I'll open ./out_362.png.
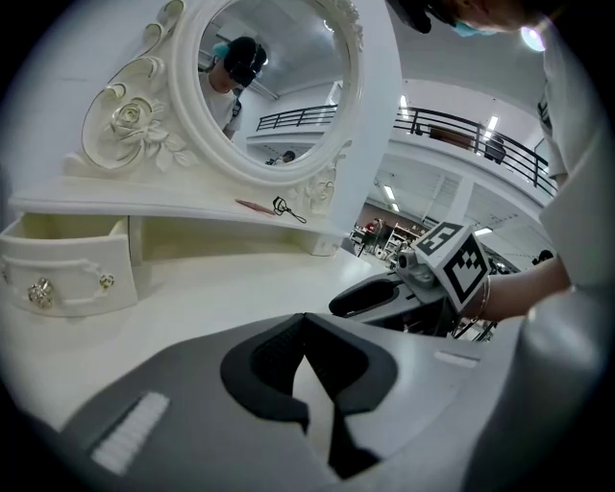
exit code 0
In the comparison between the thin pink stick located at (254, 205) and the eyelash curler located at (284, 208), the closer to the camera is the thin pink stick.
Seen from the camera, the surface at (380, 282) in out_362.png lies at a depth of 7.5 inches.
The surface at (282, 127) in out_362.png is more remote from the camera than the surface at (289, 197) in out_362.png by 145.3 inches.
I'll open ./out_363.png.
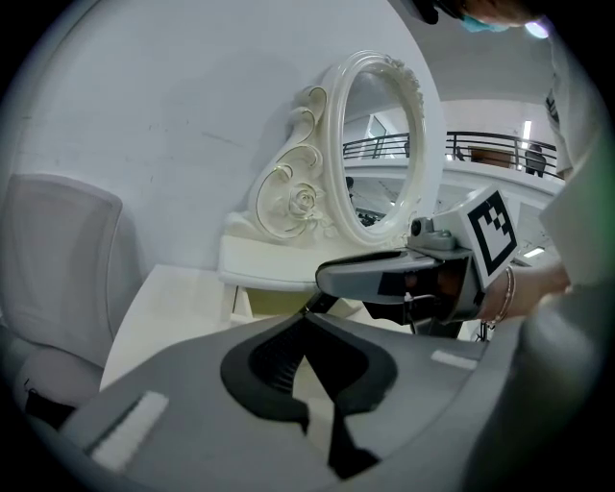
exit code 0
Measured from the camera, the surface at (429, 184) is 23.8 inches away.
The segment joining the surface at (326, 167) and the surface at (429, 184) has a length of 28.4 inches.
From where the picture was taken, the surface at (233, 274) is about 5.2 inches away.
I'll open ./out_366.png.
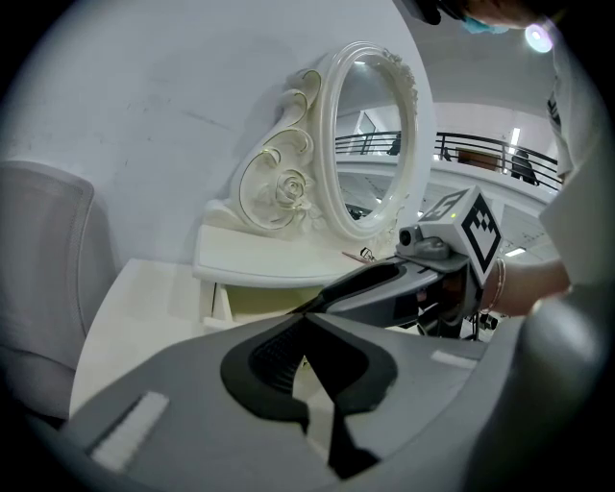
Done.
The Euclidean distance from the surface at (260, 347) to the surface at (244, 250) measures 5.2 inches.
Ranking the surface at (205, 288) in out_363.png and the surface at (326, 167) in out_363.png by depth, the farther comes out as the surface at (326, 167) in out_363.png.
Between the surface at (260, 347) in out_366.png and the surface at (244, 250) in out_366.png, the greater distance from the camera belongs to the surface at (244, 250) in out_366.png.
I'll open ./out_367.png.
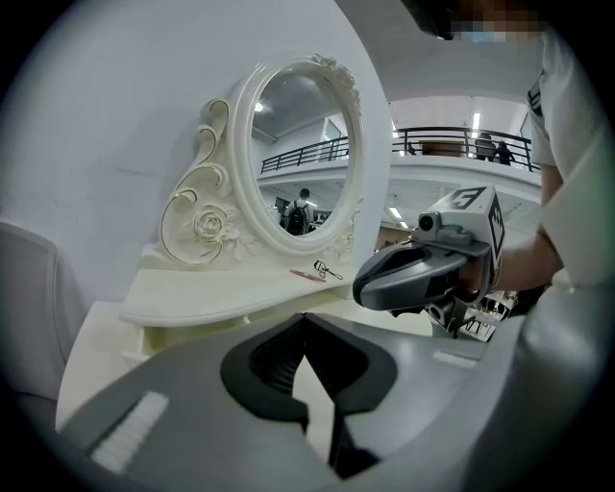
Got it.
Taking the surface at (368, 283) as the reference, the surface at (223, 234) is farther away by 5.5 inches.
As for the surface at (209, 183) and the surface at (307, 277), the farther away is the surface at (307, 277).
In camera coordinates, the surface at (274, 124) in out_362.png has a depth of 166.5 inches.
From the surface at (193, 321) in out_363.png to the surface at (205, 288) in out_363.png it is 3.2 inches.
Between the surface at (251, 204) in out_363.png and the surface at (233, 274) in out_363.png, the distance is 5.4 inches.
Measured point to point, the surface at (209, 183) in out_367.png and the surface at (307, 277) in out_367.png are 12.1 inches apart.
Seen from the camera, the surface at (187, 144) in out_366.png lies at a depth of 6.4 inches.
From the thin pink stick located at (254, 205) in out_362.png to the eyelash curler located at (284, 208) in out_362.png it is 3.8 inches.
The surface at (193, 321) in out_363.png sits 5.8 inches from the camera.
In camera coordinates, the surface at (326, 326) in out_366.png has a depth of 3.2 inches.
